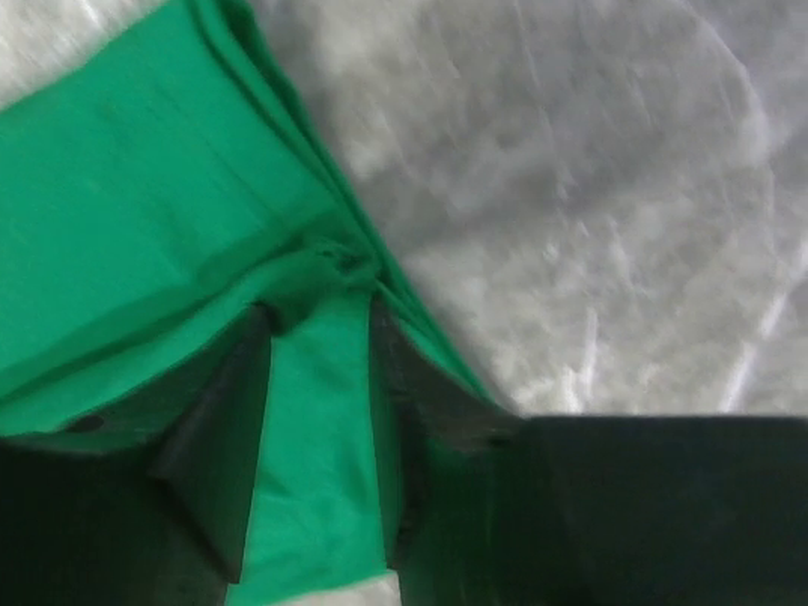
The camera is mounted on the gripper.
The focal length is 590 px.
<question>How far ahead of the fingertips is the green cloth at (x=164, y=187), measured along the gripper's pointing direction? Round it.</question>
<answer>Still 3 cm.</answer>
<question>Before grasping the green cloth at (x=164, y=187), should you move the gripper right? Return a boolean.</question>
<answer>False</answer>
